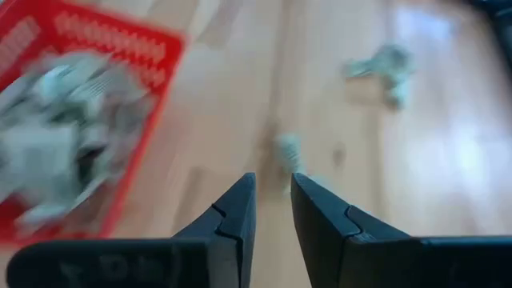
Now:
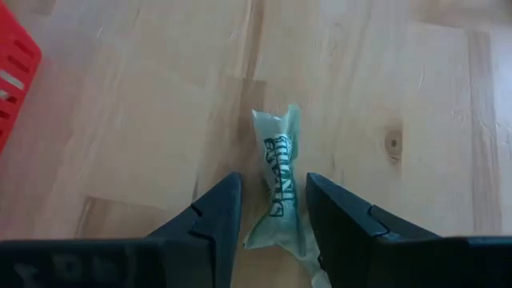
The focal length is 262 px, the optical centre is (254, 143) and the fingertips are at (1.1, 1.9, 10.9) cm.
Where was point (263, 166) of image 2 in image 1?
[283, 158]
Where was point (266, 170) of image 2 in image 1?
[285, 160]
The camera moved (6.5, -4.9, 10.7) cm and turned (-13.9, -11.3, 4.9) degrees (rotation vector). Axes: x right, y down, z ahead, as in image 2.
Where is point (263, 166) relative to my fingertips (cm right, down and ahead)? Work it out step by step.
Match in image 1: (283, 158)
Lens distortion: small
With the camera's turn undone = (283, 158) rotated by (13.9, 11.3, -4.9) degrees = (337, 88)
Shift in y = 88 - 166 = -78 px
Pixels from centre = 88 - 143 = -55 px
Depth = (focal length * move down - pixels from centre * move ahead) / shift = (262 * (-4.9) - (-55) * 10.7) / (-78) = (-1283.8 - (-588.5)) / (-78) = -695.3 / (-78) = 8.9 cm
Right of the camera = (x - centre x) * depth / focal length = (263 - 254) * 8.9 / 262 = 0.3 cm
Down from the camera = (y - centre y) * depth / focal length = (166 - 143) * 8.9 / 262 = 0.8 cm
Offset = (right, down, depth) - fingertips = (0.3, 0.8, 8.9) - (1.1, 1.9, 10.9) = (-0.8, -1.1, -2.0) cm
Is that point where the fingertips would close? maybe
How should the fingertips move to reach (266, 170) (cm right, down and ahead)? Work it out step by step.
Match in image 1: (285, 160)
Lens distortion: small
With the camera's turn undone = (285, 160) rotated by (13.9, 11.3, -4.9) degrees = (339, 90)
Shift in y = 90 - 170 = -80 px
Pixels from centre = 90 - 143 = -53 px
Depth = (focal length * move down - pixels from centre * move ahead) / shift = (262 * (-4.9) - (-53) * 10.7) / (-80) = (-1283.8 - (-567.1)) / (-80) = -716.7 / (-80) = 9.0 cm
Right of the camera = (x - centre x) * depth / focal length = (266 - 254) * 9.0 / 262 = 0.4 cm
Down from the camera = (y - centre y) * depth / focal length = (170 - 143) * 9.0 / 262 = 0.9 cm
Offset = (right, down, depth) - fingertips = (0.4, 0.9, 9.0) - (1.1, 1.9, 10.9) = (-0.7, -1.0, -1.9) cm
Is that point where the fingertips would close? maybe
